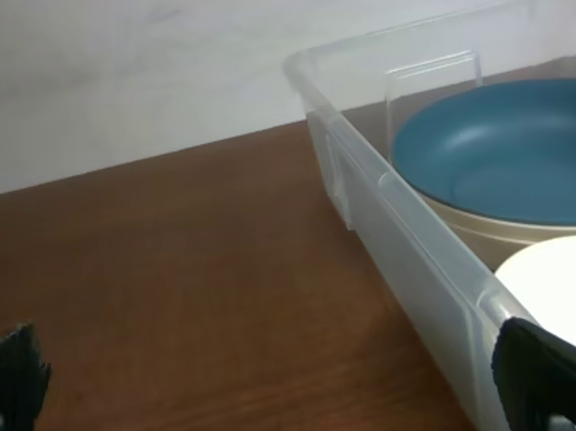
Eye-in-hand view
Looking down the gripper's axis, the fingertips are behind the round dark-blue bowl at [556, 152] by 28.8 cm.
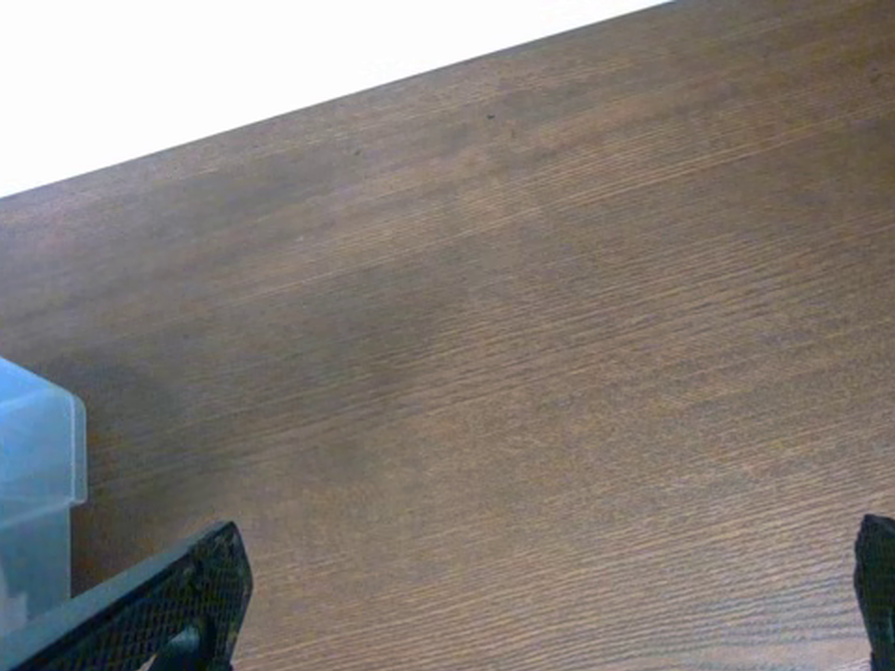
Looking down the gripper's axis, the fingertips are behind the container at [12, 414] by 23.5 cm.
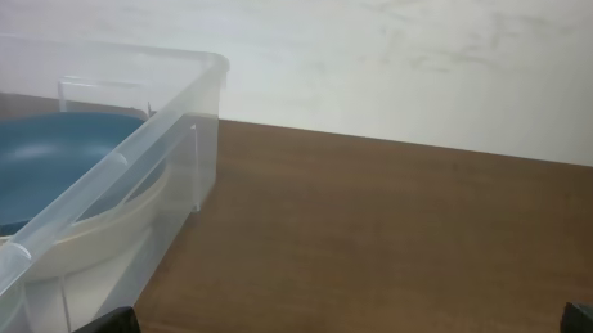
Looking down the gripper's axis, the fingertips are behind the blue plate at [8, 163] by 28.6 cm.
